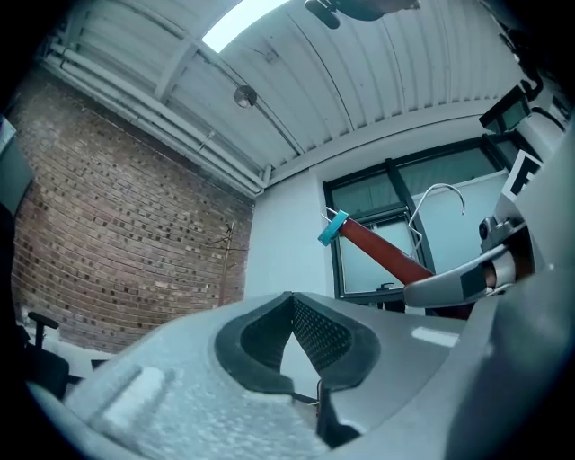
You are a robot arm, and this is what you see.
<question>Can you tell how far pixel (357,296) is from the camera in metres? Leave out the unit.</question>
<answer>1.11</answer>
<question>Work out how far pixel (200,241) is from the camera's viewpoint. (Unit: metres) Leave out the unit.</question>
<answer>1.32</answer>
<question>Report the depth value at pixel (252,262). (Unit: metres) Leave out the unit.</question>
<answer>1.73</answer>
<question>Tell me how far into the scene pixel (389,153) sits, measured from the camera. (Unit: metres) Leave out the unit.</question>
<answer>1.26</answer>
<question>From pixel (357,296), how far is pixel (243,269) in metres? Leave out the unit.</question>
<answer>1.39</answer>
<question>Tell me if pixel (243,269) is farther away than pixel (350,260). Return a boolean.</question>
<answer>true</answer>
